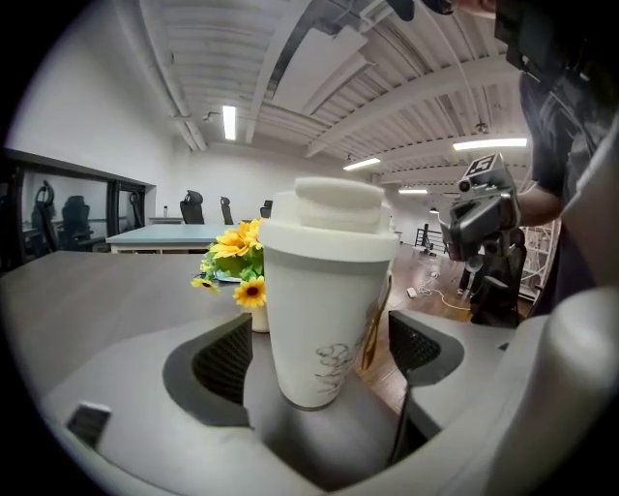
What distance separates the spot at pixel x=449, y=269 from the camera (meters)? Answer: 2.97
Which is closer to where the photo was taken from, the spot at pixel x=447, y=162 or the spot at pixel x=194, y=199? Answer: spot at pixel x=194, y=199
Calculate the distance from the spot at pixel x=427, y=141 to the spot at pixel x=447, y=162. Report lengths in meters. Answer: 1.26
What is the depth value of the spot at pixel x=251, y=125 (meters)? Answer: 2.21
How much distance separates the camera from the spot at pixel x=427, y=141 (meters)? Answer: 2.44
